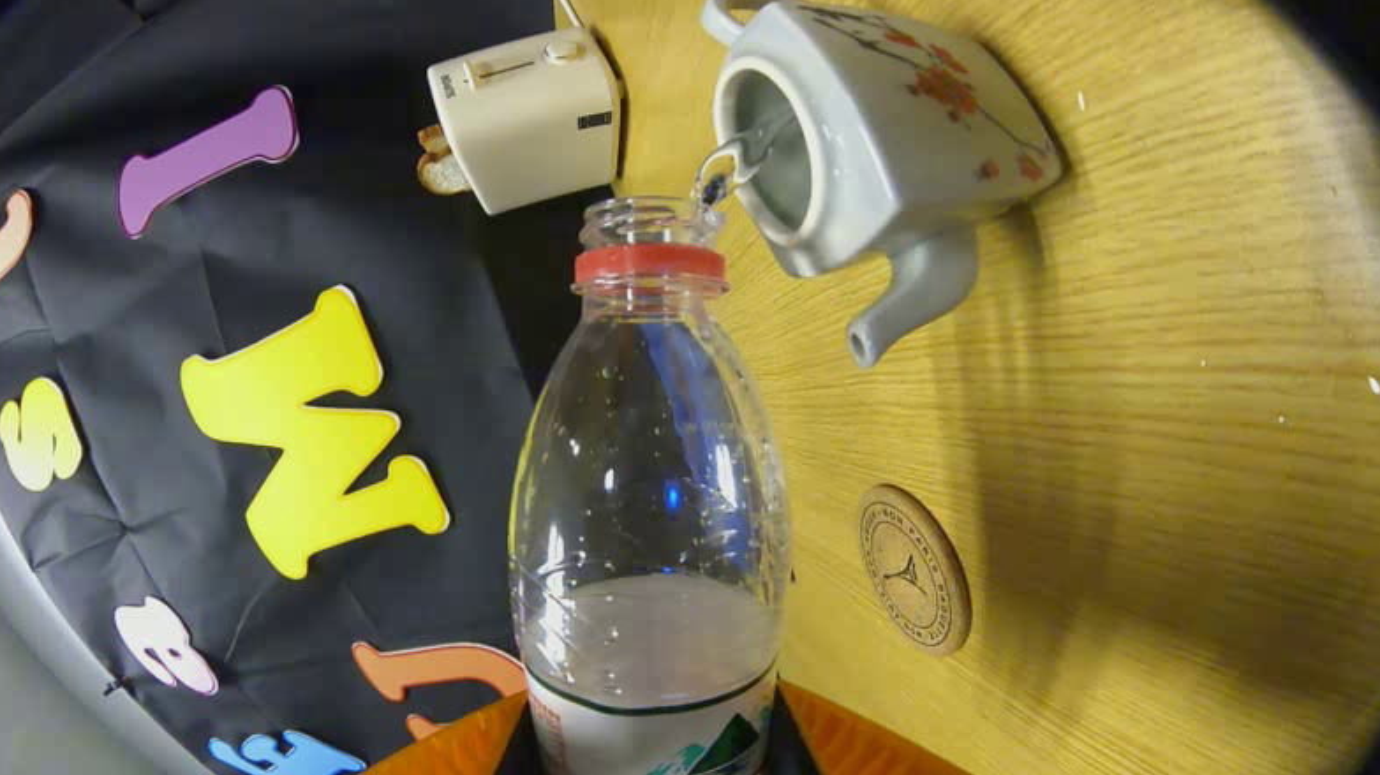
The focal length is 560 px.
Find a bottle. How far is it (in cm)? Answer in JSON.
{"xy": [649, 488], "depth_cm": 9.4}
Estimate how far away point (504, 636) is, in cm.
63.0
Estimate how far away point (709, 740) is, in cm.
9.6
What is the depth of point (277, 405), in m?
0.55
